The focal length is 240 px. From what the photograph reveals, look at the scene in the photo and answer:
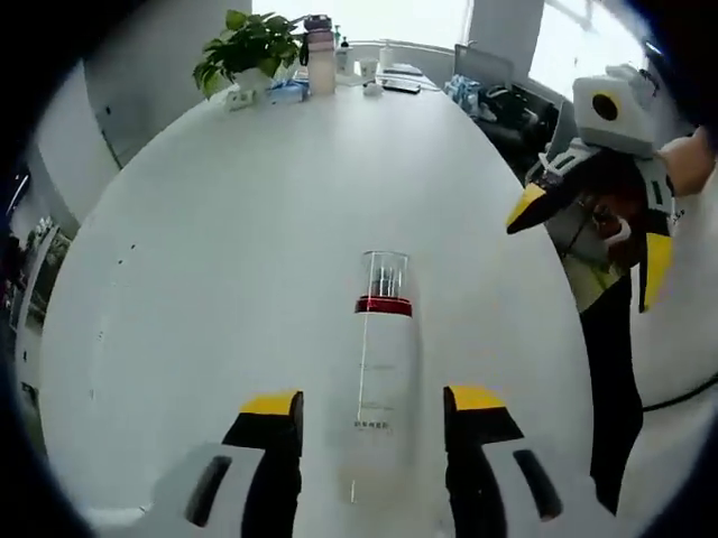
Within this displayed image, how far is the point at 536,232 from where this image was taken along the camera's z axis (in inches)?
9.27

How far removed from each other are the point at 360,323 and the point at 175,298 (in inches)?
7.73

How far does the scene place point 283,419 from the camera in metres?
0.075

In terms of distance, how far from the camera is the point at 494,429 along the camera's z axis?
6.7 centimetres

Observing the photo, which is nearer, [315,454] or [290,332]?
[315,454]

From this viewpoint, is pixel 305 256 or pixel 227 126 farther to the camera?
pixel 227 126

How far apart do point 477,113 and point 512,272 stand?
48.46 inches

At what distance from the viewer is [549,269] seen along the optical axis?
208mm

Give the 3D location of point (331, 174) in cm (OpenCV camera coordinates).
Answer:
(-4.8, -13.7, 27.0)

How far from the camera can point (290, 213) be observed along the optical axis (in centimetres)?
23.4

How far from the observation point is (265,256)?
0.679 feet

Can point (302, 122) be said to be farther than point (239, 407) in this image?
Yes

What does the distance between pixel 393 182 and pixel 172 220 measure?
12.16 inches

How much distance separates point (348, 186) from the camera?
0.258 meters

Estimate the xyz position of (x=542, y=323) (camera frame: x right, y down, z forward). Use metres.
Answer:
(0.162, 0.037, 0.178)

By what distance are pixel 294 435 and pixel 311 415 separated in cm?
8.1

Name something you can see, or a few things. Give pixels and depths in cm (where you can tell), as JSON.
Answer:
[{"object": "big white oval bench", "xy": [224, 247], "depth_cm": 21.2}, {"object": "dark cap", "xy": [319, 22]}, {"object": "green leafy potted plant", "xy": [249, 47]}]

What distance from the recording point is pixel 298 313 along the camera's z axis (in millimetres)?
180
